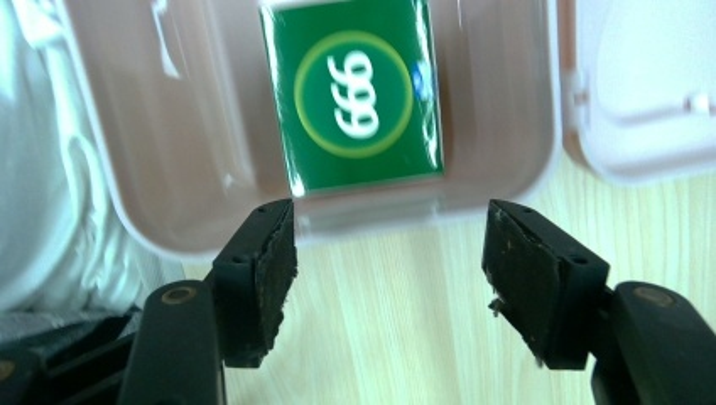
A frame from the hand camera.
[request] In terms of distance to the camera, which is greater: the point at (659, 237) or the point at (200, 39)? Return JSON.
[reply] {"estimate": "point at (659, 237)"}
[request] Is the point at (328, 95) at a shallower depth than the point at (208, 284)? Return JSON.
[reply] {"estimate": false}
[request] From the point at (200, 39), how far is the point at (203, 59)? [cm] Return JSON.
[reply] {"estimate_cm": 1.2}
[request] Guess how far the point at (267, 385) is from the lens. [cm] Return JSON.
[reply] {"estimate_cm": 29.2}
[request] How far back is the point at (203, 59) relative to the point at (39, 31), as seen by the camera? [cm] Return JSON.
[reply] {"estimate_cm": 10.1}
[request] What is the distance between the point at (267, 385) and the point at (39, 31), measured point to point? [cm] Return JSON.
[reply] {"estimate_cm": 26.6}
